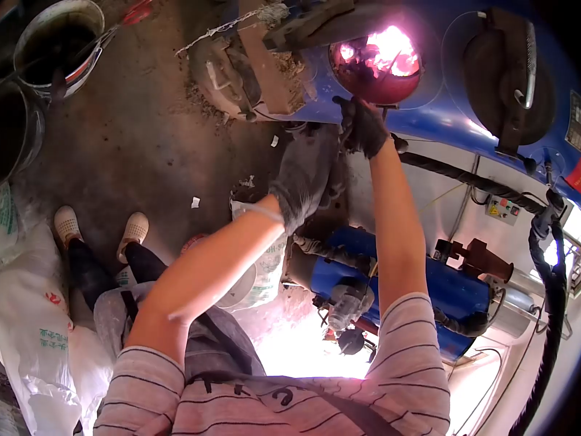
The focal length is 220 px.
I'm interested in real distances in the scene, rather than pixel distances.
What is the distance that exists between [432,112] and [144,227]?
3.917 feet

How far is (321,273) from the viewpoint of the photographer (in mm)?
1852

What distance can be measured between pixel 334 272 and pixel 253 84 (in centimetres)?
147.8

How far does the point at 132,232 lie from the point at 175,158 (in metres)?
0.404

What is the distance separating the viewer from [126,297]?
0.419m

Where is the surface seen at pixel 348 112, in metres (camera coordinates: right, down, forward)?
(0.099, -0.173, 0.336)

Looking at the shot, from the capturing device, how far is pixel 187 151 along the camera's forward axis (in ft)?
3.204

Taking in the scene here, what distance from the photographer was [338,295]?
1.383 meters

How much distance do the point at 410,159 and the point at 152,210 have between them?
4.956ft

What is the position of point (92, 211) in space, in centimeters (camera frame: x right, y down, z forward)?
(-76.2, -2.9, 61.3)

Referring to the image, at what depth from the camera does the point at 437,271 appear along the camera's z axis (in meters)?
1.759

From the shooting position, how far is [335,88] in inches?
22.73

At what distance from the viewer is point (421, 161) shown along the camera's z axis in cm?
121.3

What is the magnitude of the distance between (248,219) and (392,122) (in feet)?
2.098

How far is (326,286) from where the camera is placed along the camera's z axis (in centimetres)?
192.6

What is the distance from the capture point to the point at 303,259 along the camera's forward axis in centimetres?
188.4

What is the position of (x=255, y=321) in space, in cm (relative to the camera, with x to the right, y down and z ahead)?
(-31.3, 98.0, 193.7)
